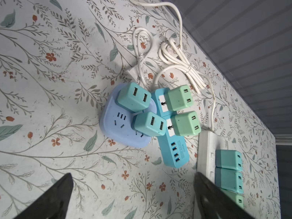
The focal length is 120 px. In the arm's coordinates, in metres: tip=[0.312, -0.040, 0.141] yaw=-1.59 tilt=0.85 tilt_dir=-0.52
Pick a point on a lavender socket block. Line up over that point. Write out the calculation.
Lavender socket block: pixel (118, 123)
Going straight down, the gripper lands at: (94, 160)
Gap right in the picture ≈ 0.029 m
Gap up in the picture ≈ 0.057 m
Picture right, in the arm's axes = (cos(yaw), sin(yaw)) = (cos(-1.59), sin(-1.59)) = (-0.019, -1.000)
Picture up, in the arm's axes = (-sin(yaw), cos(yaw)) = (1.000, -0.019)
Move = gap right * picture right + gap up * picture up = 0.029 * (-0.019, -1.000) + 0.057 * (1.000, -0.019) = (0.056, -0.030) m
Target = tip + move = (0.312, -0.040) + (0.056, -0.030) = (0.368, -0.070) m
Distance to move = sqrt(0.056^2 + (-0.030)^2) = 0.064 m
Lined up before moving (within 0.02 m)? 0.064 >= 0.02, so no
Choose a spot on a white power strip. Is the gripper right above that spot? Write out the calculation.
White power strip: pixel (206, 151)
Going straight down, the gripper lands at: (94, 160)
Gap right in the picture ≈ 0.271 m
Gap up in the picture ≈ 0.005 m
Picture right, in the arm's axes = (cos(yaw), sin(yaw)) = (cos(-1.59), sin(-1.59)) = (-0.019, -1.000)
Picture up, in the arm's axes = (-sin(yaw), cos(yaw)) = (1.000, -0.019)
Move = gap right * picture right + gap up * picture up = 0.271 * (-0.019, -1.000) + 0.005 * (1.000, -0.019) = (0.000, -0.271) m
Target = tip + move = (0.312, -0.040) + (0.000, -0.271) = (0.312, -0.311) m
Distance to move = sqrt(0.000^2 + (-0.271)^2) = 0.271 m
Lined up (within 0.02 m)? 0.271 >= 0.02, so no
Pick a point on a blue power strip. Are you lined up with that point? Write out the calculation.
Blue power strip: pixel (173, 149)
Going straight down, the gripper lands at: (94, 160)
Gap right in the picture ≈ 0.155 m
Gap up in the picture ≈ 0.014 m
Picture right, in the arm's axes = (cos(yaw), sin(yaw)) = (cos(-1.59), sin(-1.59)) = (-0.019, -1.000)
Picture up, in the arm's axes = (-sin(yaw), cos(yaw)) = (1.000, -0.019)
Move = gap right * picture right + gap up * picture up = 0.155 * (-0.019, -1.000) + 0.014 * (1.000, -0.019) = (0.011, -0.155) m
Target = tip + move = (0.312, -0.040) + (0.011, -0.155) = (0.323, -0.195) m
Distance to move = sqrt(0.011^2 + (-0.155)^2) = 0.155 m
Lined up (within 0.02 m)? 0.155 >= 0.02, so no
